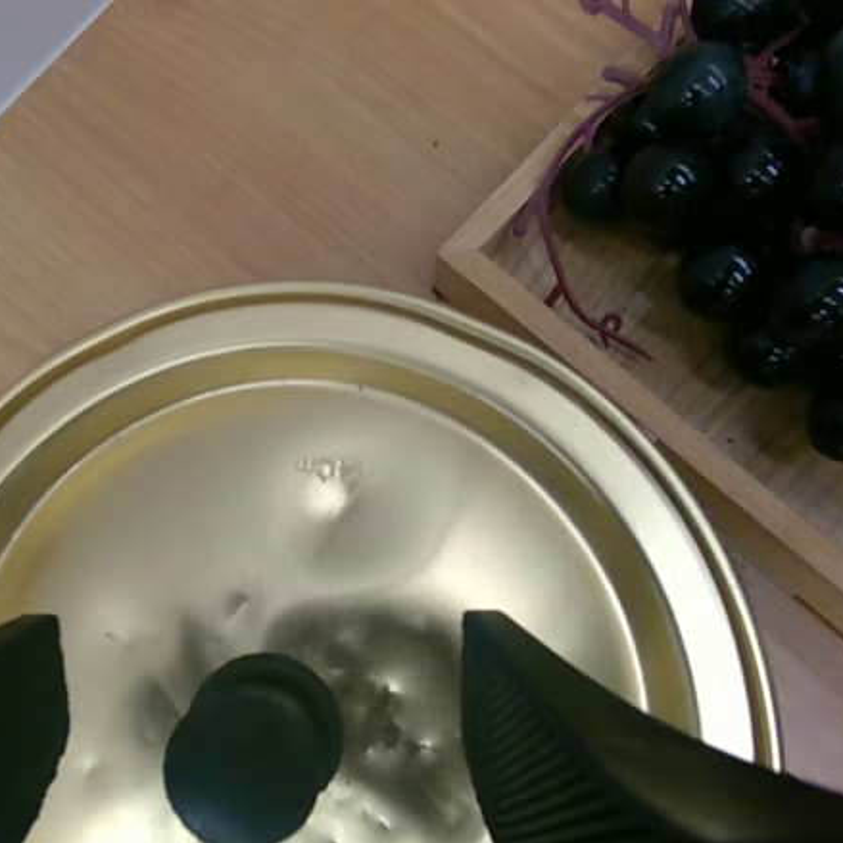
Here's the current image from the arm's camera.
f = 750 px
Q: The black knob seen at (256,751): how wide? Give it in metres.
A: about 0.023 m
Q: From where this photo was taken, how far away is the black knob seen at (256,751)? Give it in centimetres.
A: about 11.1 cm
